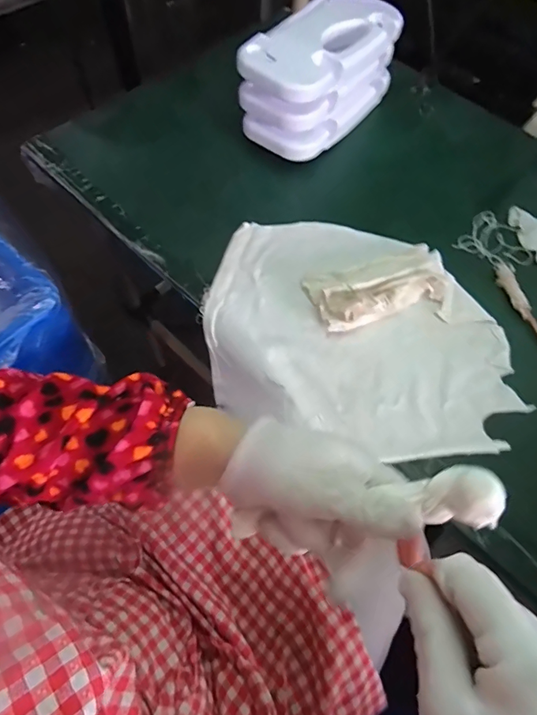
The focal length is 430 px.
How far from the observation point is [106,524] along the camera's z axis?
401 mm

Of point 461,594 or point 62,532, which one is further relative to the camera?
point 62,532

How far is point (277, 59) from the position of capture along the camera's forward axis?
553 mm

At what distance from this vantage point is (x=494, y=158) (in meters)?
0.68

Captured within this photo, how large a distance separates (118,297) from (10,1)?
5.271ft

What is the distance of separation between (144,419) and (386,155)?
0.62 m

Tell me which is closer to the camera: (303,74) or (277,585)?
(277,585)

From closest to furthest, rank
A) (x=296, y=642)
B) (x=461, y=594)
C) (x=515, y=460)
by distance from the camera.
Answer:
(x=461, y=594) < (x=296, y=642) < (x=515, y=460)

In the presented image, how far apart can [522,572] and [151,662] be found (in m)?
0.35

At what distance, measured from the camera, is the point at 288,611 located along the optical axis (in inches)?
14.82

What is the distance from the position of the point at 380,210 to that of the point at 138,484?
561 mm

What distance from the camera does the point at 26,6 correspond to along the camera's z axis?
5.761ft

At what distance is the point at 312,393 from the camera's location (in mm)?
469

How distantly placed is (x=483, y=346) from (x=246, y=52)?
18.77 inches

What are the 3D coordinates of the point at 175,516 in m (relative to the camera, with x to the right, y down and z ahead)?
(-0.091, 0.155, 0.410)

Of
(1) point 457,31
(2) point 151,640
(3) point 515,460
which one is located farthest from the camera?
(1) point 457,31

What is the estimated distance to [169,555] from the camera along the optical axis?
37.2cm

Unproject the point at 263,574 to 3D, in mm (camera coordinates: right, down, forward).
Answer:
(-5, 206, 400)

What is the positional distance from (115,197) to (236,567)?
0.49 metres

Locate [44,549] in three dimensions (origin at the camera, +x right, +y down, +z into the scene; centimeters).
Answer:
(-20.9, 18.0, 39.1)

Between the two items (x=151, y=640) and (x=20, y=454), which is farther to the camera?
(x=151, y=640)

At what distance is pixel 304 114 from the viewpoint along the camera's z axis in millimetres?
577

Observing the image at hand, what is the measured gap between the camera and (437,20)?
898mm
